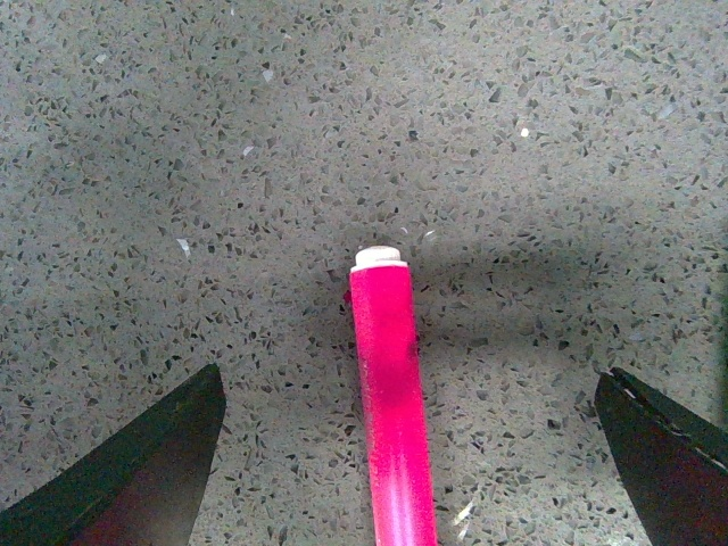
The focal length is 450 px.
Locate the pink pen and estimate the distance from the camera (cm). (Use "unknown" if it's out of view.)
column 394, row 397, 11 cm
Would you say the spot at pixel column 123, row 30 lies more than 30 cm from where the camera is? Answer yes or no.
no
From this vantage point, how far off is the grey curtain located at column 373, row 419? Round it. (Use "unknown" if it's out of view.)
unknown
